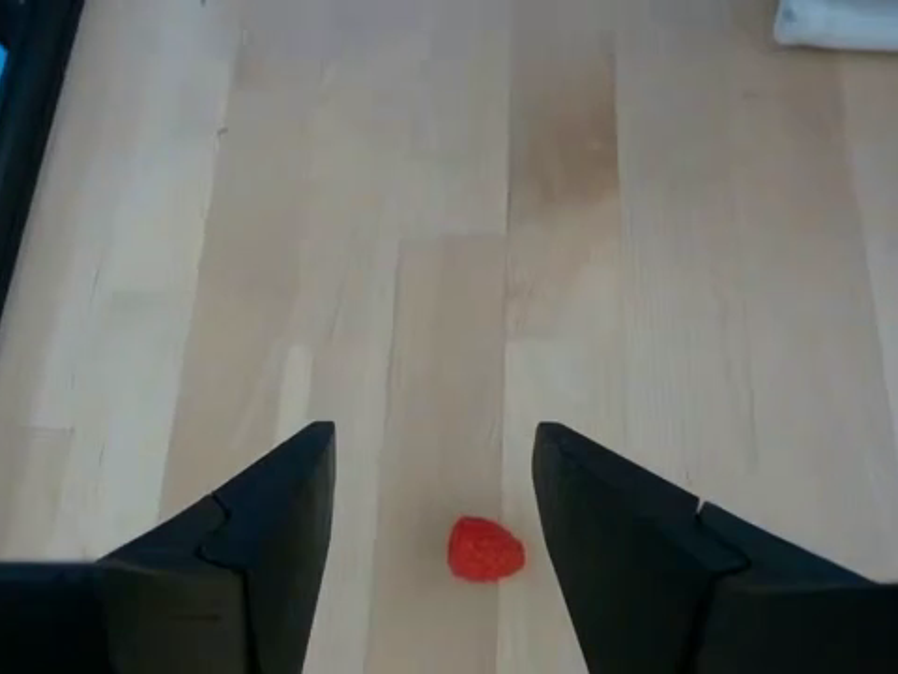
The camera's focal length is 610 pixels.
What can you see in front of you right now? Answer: I see a small, rounded red object on a light wooden surface between my two dark gripper fingers, with a white item and a black-edged object at the upper corners.
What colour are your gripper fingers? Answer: Black.
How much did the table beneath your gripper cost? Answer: I can't tell its price from a photo.
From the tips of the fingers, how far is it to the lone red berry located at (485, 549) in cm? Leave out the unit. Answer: 11.9
